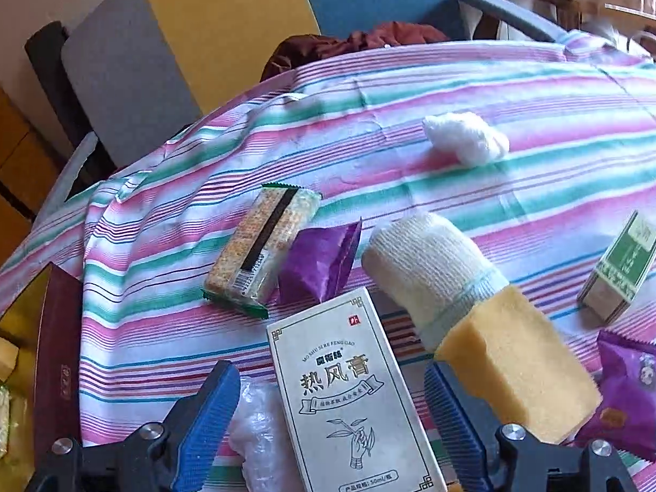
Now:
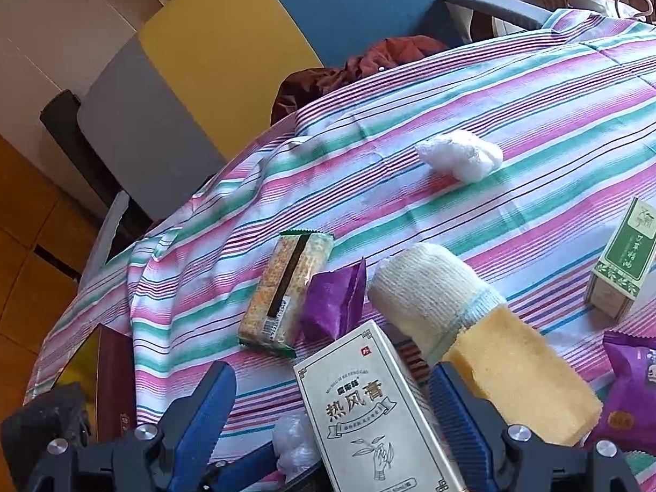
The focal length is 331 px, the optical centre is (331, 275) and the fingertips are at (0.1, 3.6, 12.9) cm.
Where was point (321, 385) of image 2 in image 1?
[297, 352]
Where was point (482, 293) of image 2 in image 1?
[489, 272]
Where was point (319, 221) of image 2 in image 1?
[307, 179]
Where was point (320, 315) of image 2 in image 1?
[307, 272]
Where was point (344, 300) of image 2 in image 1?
[335, 260]
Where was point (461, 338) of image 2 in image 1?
[475, 311]
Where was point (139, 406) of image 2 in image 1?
[83, 358]
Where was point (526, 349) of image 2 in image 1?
[537, 334]
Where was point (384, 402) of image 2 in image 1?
[370, 381]
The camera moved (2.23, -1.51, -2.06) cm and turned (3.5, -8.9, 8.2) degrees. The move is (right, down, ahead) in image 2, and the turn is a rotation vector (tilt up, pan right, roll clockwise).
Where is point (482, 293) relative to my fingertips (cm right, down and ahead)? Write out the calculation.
Match in image 1: (489, 272)
Lens distortion: noticeable, but triangulation still works here
With the camera's turn undone = (489, 272) rotated by (-3.5, 8.9, -8.2) degrees = (557, 264)
Shift in x = 557 − 482 = 75 px
Pixels from centre = 557 − 331 = 226 px
Depth = (focal length × move right − pixels from centre × move ahead) / shift = (331 × 2.23 − 226 × (-2.06)) / 75 = (738.13 − (-465.56)) / 75 = 1203.69 / 75 = 16.0 cm
Right of the camera ≈ 7.9 cm
Down from the camera ≈ 1.0 cm
Offset = (right, down, depth) − fingertips = (7.9, 1.0, 16.0) − (0.1, 3.6, 12.9) = (7.8, -2.6, 3.1) cm
Between the fingers? no
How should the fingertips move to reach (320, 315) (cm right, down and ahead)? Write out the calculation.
Match in image 1: (307, 272)
Lens distortion: small
With the camera's turn undone = (307, 272) rotated by (-3.5, 8.9, -8.2) degrees = (360, 292)
Shift in x = 360 − 320 = 40 px
Pixels from centre = 360 − 331 = 29 px
Depth = (focal length × move right − pixels from centre × move ahead) / shift = (331 × 2.23 − 29 × (-2.06)) / 40 = (738.13 − (-59.74)) / 40 = 797.87 / 40 = 19.9 cm
Right of the camera = (x − centre x) × depth / focal length = (320 − 331) × 19.9 / 331 = -0.7 cm
Down from the camera = (y − centre y) × depth / focal length = (315 − 275) × 19.9 / 331 = 2.4 cm
Offset = (right, down, depth) − fingertips = (-0.7, 2.4, 19.9) − (0.1, 3.6, 12.9) = (-0.8, -1.2, 7.0) cm
Between the fingers? no
